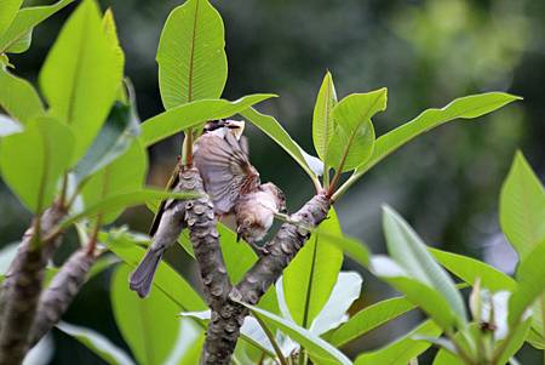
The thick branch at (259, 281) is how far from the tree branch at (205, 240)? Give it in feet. 0.2 feet
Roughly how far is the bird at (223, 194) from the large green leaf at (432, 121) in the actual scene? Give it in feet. 0.7 feet
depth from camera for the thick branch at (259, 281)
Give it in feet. 4.0 feet
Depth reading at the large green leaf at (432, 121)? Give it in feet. 4.2 feet
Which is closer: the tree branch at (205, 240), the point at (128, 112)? the point at (128, 112)
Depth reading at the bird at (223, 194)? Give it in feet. 4.5 feet
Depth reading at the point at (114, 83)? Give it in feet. 3.5 feet
